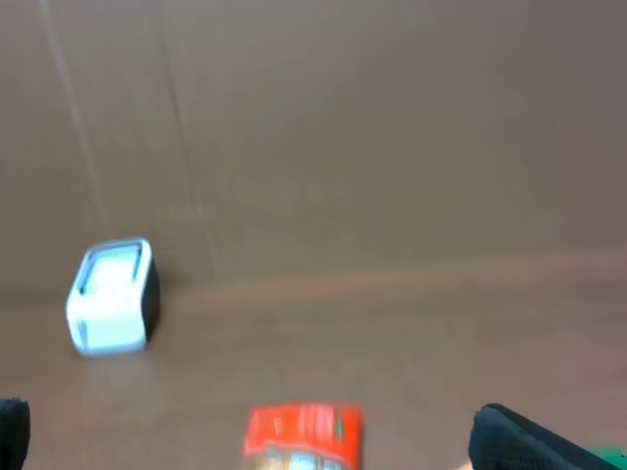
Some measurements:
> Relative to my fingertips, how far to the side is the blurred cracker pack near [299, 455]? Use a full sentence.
The lateral offset of the blurred cracker pack near [299, 455] from the gripper fingertips is 30 mm to the right.
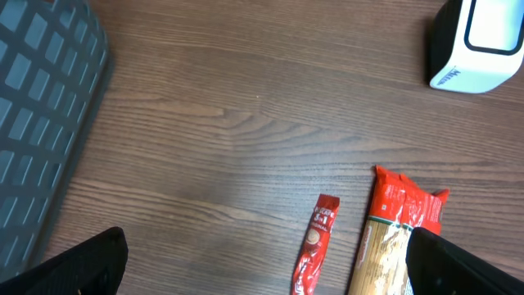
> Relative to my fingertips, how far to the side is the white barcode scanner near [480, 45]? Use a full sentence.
The lateral offset of the white barcode scanner near [480, 45] from the gripper fingertips is 264 mm to the right.
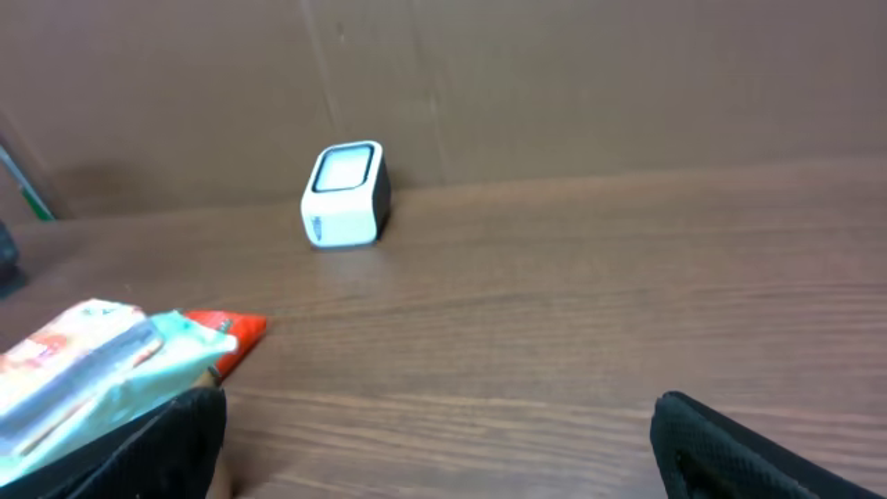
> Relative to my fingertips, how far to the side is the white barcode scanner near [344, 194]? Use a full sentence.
The lateral offset of the white barcode scanner near [344, 194] from the gripper fingertips is 113 mm to the left.
